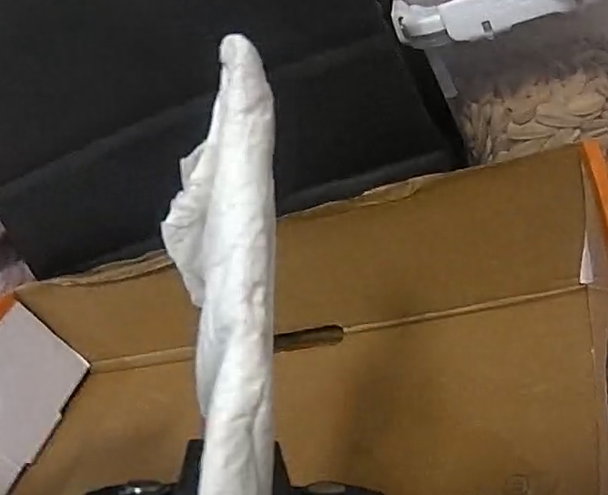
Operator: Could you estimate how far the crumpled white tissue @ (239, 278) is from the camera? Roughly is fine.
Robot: 4in
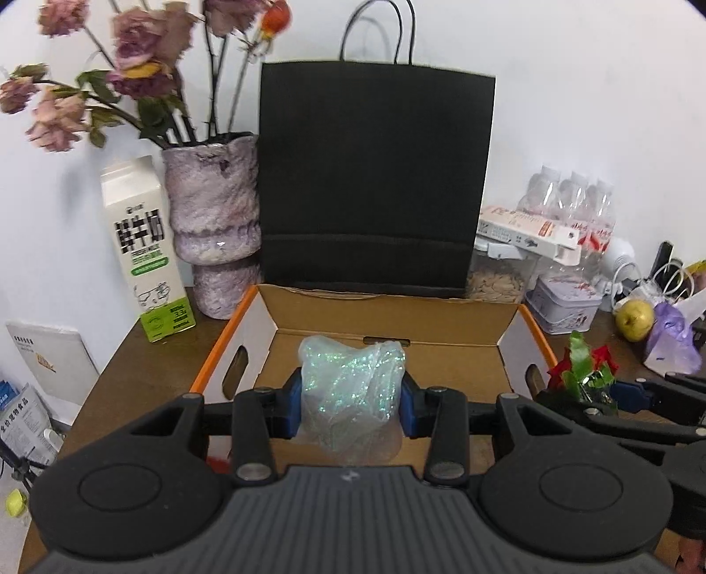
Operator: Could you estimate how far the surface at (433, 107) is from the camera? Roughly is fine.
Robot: 11in
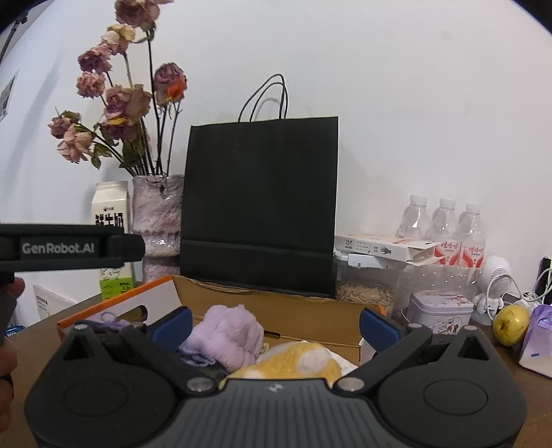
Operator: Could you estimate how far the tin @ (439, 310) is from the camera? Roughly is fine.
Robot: 13in
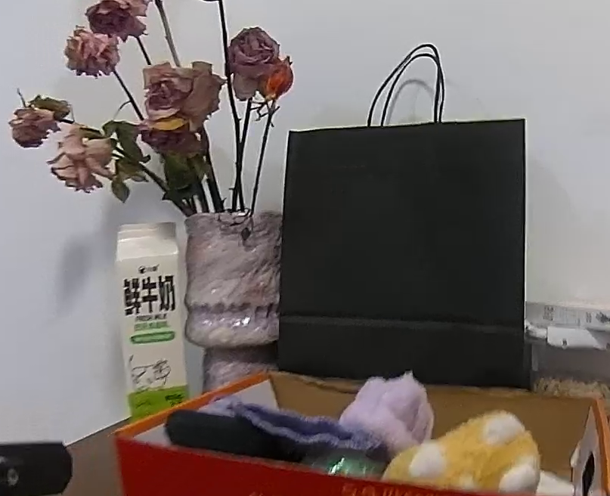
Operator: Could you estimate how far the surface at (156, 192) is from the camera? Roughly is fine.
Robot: 31in
